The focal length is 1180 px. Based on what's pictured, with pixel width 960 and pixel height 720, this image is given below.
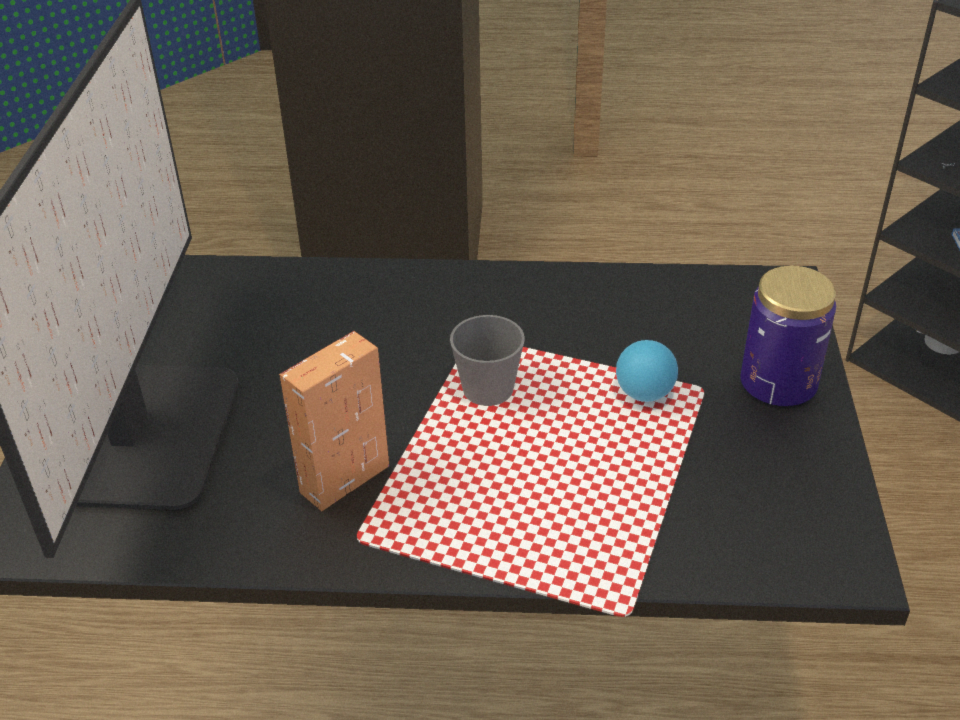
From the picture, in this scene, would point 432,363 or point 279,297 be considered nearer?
point 432,363

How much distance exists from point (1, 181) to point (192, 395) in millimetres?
2278

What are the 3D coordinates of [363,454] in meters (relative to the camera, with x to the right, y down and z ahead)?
(-0.122, 0.099, 1.238)

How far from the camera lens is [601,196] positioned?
3.21m

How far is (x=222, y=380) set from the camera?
1.38 metres

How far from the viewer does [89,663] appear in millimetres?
2101

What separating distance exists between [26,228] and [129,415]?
0.33 metres

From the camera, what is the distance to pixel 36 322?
1.02m

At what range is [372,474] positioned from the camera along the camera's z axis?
1.27m

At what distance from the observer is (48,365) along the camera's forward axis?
1049 mm

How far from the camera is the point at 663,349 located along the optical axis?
131.6cm

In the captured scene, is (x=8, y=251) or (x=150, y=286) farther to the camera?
(x=150, y=286)

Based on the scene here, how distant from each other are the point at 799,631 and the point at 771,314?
1044mm

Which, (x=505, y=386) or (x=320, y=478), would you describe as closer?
(x=320, y=478)

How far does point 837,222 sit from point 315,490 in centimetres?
223.9

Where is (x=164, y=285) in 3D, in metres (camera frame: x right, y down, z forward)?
(-0.362, -0.085, 1.355)

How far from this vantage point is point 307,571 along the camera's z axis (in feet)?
3.85
